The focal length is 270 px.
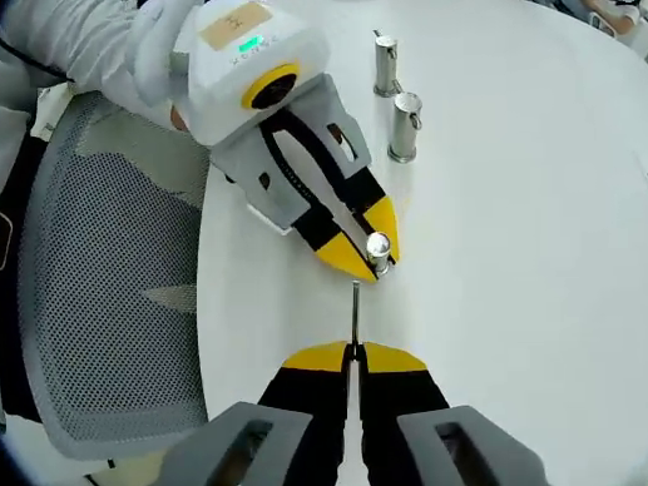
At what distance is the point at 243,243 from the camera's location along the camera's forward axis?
0.718ft

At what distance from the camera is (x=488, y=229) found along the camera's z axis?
0.18 meters

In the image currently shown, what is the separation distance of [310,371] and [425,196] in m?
0.17

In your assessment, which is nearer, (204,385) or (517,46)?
(204,385)

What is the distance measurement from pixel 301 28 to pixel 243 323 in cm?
20.0

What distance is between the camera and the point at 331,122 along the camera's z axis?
142mm

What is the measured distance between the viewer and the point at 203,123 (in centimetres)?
8.7

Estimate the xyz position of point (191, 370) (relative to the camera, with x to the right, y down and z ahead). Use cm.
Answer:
(-13.0, 12.3, 21.2)

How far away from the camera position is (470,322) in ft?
0.55

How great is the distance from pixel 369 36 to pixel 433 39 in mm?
86

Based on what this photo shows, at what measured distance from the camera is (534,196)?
0.589 feet

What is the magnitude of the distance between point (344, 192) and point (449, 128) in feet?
0.47

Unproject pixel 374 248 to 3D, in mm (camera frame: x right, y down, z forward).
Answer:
(26, 3, 134)

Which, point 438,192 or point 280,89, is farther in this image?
point 438,192

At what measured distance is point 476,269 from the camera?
177 millimetres

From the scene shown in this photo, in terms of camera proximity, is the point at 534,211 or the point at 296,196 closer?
the point at 296,196

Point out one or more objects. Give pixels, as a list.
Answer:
- mesh chair (102, 303)
- cotter pin (355, 311)

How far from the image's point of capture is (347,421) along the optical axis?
0.17 meters
